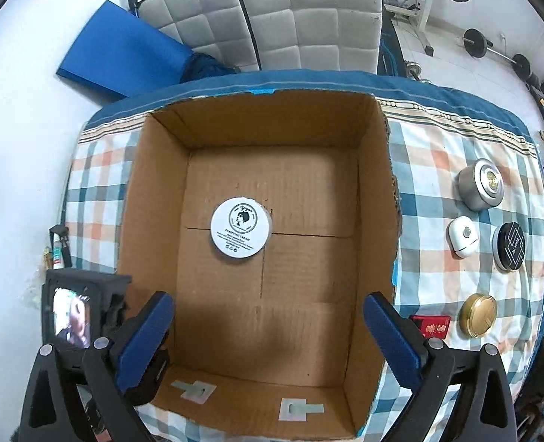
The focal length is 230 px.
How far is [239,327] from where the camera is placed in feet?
0.90

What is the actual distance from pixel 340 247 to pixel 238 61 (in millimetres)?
802

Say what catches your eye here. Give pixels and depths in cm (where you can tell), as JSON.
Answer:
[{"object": "gold round compact", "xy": [478, 316]}, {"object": "checked cloth", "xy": [437, 257], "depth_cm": 24.8}, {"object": "red box", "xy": [431, 325], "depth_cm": 22.9}, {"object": "black round compact", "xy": [509, 246]}, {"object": "round white cream jar", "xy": [241, 231], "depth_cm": 25.7}, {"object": "white case", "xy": [463, 235], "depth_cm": 23.6}]

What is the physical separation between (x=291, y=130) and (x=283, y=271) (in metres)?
0.17

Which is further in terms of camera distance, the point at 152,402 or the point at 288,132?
the point at 288,132

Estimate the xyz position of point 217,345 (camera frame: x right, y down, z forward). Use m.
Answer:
(-0.074, 0.169, 0.272)

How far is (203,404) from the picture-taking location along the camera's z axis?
0.609 feet

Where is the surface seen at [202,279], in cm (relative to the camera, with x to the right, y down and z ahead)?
(-9.3, 7.9, 29.4)

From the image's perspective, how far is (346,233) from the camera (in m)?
0.27

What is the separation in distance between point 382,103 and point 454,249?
0.24m

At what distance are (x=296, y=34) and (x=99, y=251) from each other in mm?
758

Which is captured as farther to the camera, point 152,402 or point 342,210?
point 342,210

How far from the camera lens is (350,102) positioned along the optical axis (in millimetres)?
204

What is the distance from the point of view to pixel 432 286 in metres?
0.24

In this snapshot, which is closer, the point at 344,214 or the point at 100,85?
the point at 344,214

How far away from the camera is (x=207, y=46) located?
65.2 centimetres

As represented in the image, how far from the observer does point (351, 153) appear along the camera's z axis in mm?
288

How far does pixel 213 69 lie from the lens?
0.68 m
